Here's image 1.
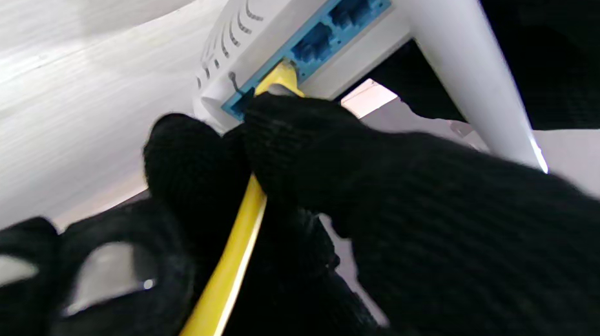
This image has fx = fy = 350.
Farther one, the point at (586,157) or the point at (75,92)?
The point at (586,157).
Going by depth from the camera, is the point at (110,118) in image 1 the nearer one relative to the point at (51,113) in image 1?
No.
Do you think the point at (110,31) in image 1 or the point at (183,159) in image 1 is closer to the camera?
The point at (183,159) in image 1.
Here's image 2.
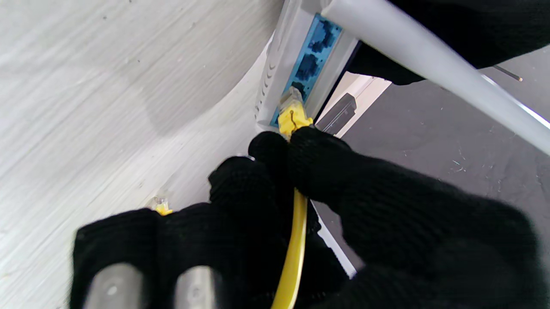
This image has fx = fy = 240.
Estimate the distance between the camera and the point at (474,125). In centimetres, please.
About 50.8 cm.
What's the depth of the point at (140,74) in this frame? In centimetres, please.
About 13.5 cm.
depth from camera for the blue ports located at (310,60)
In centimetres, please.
About 12.2 cm.
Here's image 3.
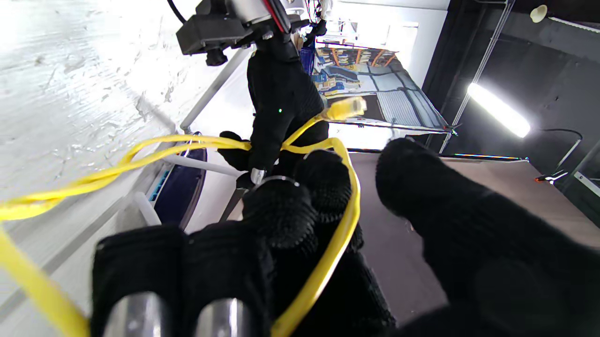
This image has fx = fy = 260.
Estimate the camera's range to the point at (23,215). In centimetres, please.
About 20.5 cm.
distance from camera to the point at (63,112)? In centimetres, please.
About 23.4 cm.
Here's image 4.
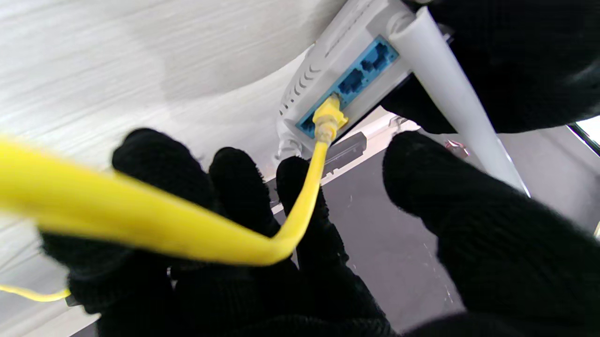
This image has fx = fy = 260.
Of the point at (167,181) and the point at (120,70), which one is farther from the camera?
The point at (120,70).
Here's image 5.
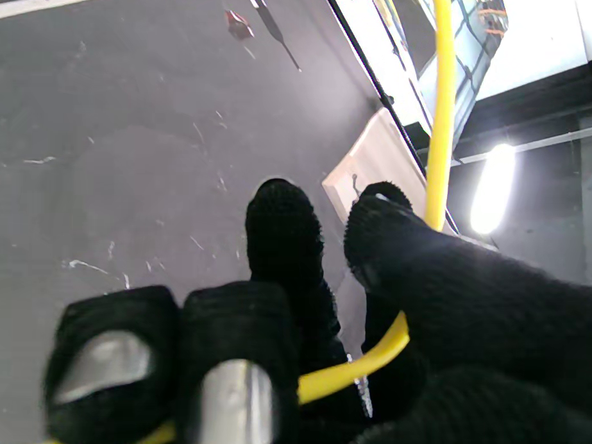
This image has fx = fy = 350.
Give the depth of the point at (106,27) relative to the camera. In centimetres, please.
About 49.5 cm.
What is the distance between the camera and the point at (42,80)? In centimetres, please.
About 43.1 cm.
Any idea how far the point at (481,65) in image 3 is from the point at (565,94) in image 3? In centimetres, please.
About 111.9 cm.
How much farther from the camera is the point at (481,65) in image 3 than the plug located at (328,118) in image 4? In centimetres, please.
309.0 cm.
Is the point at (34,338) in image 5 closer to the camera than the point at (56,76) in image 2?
No.
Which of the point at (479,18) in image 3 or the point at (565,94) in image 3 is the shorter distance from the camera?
The point at (565,94) in image 3.
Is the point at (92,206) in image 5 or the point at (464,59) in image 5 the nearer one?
The point at (92,206) in image 5.
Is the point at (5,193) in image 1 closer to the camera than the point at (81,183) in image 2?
No.
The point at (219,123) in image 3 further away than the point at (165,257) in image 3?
Yes.
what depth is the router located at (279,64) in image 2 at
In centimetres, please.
About 12.3 cm.
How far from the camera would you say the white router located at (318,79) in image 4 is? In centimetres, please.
About 13.6 cm.
